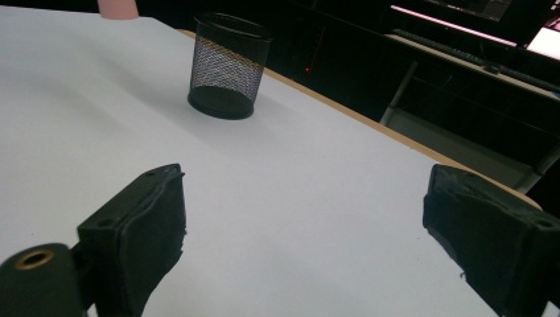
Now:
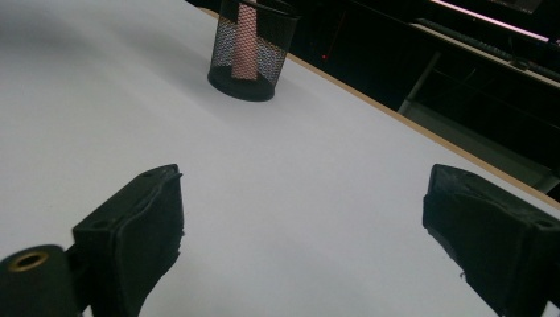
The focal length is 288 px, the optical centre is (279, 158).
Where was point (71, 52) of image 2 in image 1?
[48, 80]
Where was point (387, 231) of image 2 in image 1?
[368, 241]
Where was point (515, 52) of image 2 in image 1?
[487, 57]
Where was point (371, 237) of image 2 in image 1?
[352, 247]
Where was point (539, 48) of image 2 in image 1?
[508, 52]
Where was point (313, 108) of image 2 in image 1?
[293, 123]
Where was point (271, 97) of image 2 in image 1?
[250, 114]
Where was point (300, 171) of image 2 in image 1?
[280, 186]
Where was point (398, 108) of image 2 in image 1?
[381, 116]
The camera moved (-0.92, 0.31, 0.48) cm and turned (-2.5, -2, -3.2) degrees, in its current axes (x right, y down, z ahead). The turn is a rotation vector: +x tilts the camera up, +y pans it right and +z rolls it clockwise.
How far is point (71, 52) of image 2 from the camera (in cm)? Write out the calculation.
Match in image 1: (48, 80)
Lens distortion: small
Without the rotation = (48, 80) rotated by (2.5, 2, 3.2) degrees = (66, 56)
Shift in x = 66 − 71 = -5 px, too small to triangulate
Estimated depth ≈ 28.9 cm
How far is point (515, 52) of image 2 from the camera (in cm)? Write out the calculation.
Match in image 1: (487, 57)
Lens distortion: small
Without the rotation = (487, 57) rotated by (2.5, 2, 3.2) degrees = (512, 52)
Shift in x = 512 − 515 = -3 px, too small to triangulate
Estimated depth ≈ 127.8 cm
